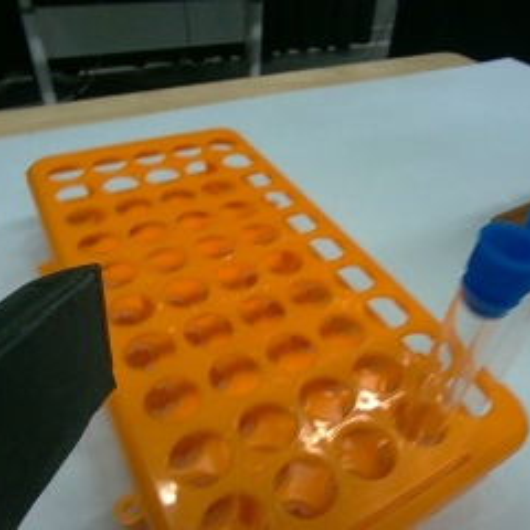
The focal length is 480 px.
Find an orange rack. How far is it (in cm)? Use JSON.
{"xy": [270, 334], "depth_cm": 18.0}
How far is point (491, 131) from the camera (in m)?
0.46
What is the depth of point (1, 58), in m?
1.82
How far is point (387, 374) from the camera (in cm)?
17.4
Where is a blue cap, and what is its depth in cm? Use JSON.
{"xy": [511, 257], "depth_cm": 10.7}
